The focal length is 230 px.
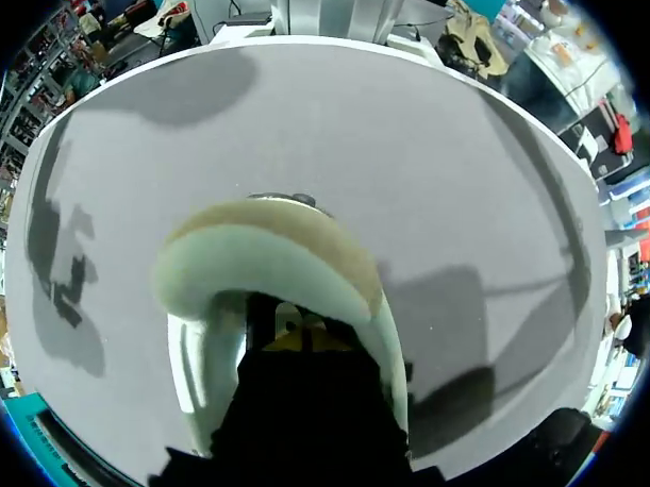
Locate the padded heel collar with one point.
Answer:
(273, 242)

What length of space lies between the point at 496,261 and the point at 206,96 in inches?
12.68

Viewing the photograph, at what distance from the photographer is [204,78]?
6.84 inches

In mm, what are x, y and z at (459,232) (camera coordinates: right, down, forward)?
(112, -9, 164)

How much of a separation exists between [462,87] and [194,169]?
337mm

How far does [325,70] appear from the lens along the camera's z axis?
18.5cm

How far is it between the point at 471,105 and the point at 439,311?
254 millimetres

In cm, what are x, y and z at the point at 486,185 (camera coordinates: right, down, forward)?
(16.2, -5.8, 17.8)

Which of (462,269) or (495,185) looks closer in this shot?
(462,269)

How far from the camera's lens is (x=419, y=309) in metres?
0.150

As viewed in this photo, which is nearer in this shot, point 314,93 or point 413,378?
point 413,378

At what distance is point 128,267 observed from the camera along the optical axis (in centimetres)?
13.5

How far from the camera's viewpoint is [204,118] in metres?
0.163

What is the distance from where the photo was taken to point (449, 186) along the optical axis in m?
0.171

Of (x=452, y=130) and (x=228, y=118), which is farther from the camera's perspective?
(x=452, y=130)

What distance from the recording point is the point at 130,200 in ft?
0.472

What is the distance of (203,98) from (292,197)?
151 millimetres

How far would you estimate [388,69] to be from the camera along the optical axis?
19.6 cm
